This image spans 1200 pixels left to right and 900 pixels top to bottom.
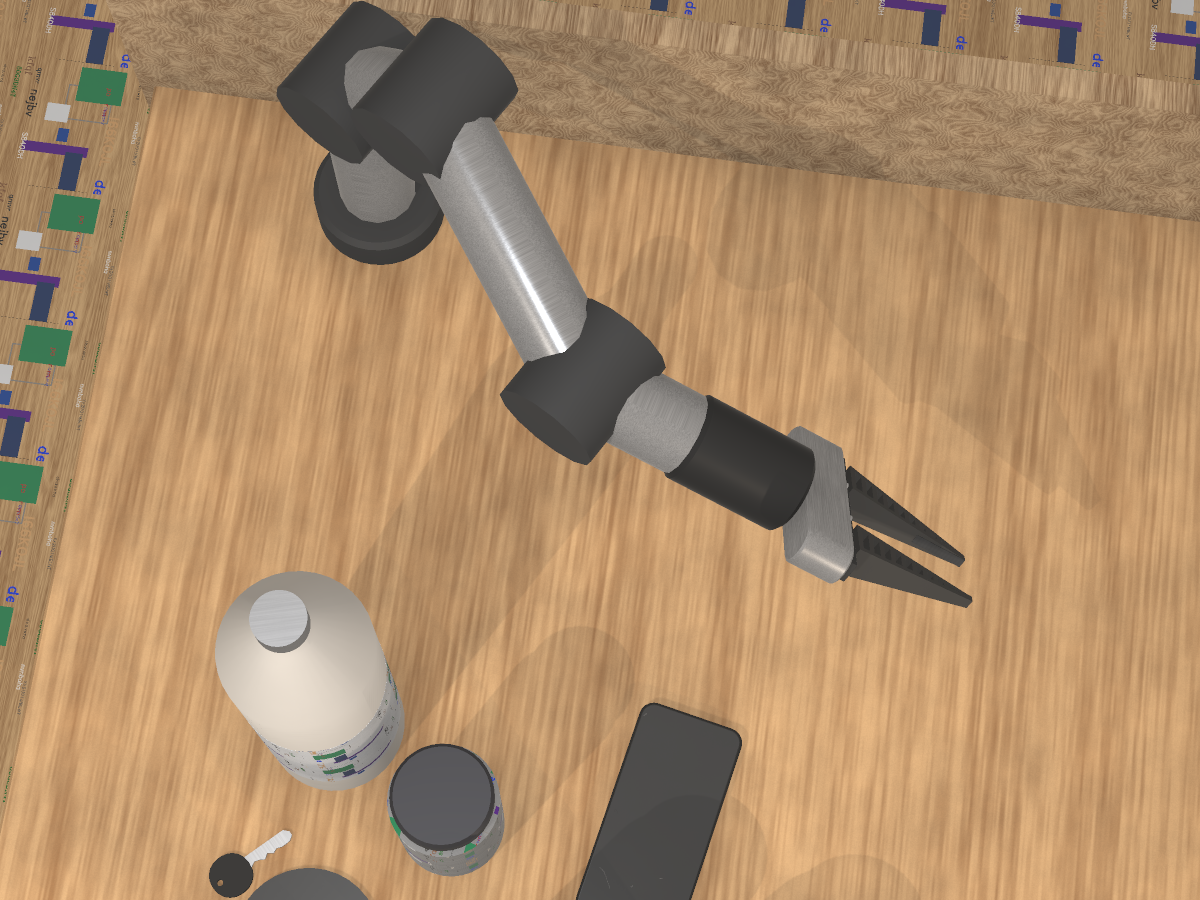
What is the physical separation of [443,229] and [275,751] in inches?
15.90

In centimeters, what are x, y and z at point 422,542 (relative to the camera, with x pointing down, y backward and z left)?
(6.1, -152.4, 11.7)

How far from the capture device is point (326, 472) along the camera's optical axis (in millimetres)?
1537

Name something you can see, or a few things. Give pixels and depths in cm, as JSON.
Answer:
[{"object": "jar", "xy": [446, 809], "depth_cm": 134.4}]

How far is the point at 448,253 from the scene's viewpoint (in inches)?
62.28

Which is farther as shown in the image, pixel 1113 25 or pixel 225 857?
pixel 1113 25

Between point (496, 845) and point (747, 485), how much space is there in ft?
0.936

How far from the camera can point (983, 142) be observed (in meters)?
1.522

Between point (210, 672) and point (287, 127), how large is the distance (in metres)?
0.386

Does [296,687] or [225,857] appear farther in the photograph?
[225,857]

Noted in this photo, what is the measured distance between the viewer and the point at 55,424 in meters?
2.400

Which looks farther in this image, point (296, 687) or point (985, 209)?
point (985, 209)

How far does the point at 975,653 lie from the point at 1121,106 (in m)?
0.362

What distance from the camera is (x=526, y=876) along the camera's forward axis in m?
1.462

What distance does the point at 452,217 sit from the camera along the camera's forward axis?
1330 mm

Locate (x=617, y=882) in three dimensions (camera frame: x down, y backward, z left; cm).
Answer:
(27.2, -145.4, -1.1)

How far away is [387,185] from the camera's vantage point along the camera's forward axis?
4.908 feet

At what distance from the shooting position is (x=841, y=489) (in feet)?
4.570
